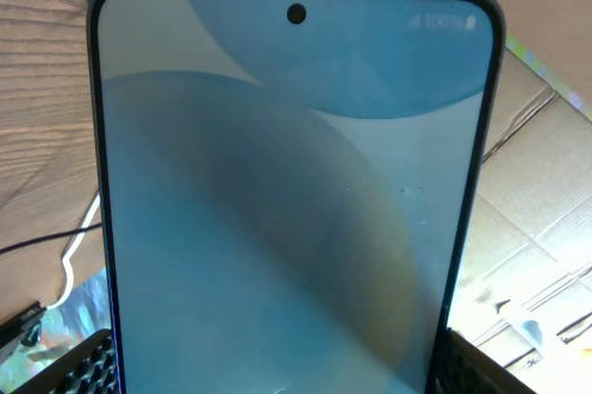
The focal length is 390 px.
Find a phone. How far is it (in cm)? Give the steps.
Pixel: (291, 113)
Edges: (103, 214), (468, 214)
Apparent span = 468 - 103 = 365 px
True span ~ 7.5 cm
Depth = focal length * true span / apparent span = 390 * 7.5 / 365 = 8.0 cm
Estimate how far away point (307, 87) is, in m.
0.072
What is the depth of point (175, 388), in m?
0.092
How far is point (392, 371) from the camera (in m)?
0.090
